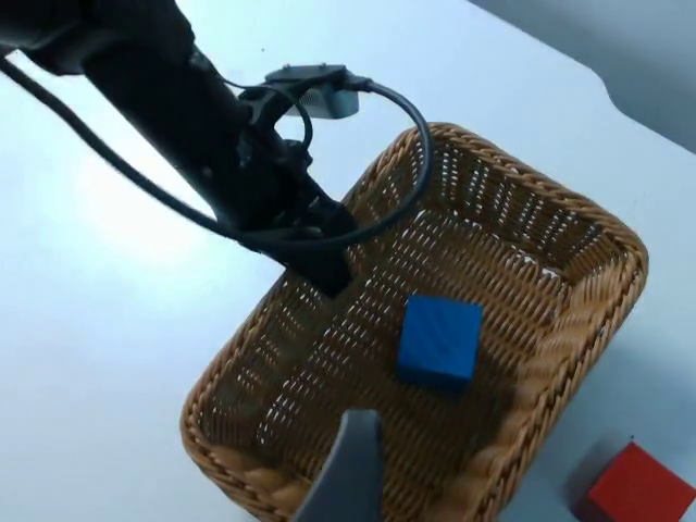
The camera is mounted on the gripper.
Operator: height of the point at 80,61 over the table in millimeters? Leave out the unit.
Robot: 275
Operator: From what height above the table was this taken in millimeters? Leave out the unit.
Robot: 478
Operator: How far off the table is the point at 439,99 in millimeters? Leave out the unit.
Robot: 0
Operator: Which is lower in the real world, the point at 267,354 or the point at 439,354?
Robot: point at 267,354
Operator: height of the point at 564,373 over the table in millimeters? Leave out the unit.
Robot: 106
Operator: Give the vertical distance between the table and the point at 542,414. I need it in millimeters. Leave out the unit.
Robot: 106
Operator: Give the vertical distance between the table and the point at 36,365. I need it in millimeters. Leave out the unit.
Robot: 0
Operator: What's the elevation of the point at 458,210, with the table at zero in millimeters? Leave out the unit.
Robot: 23
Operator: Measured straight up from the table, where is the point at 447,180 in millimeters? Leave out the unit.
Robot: 53
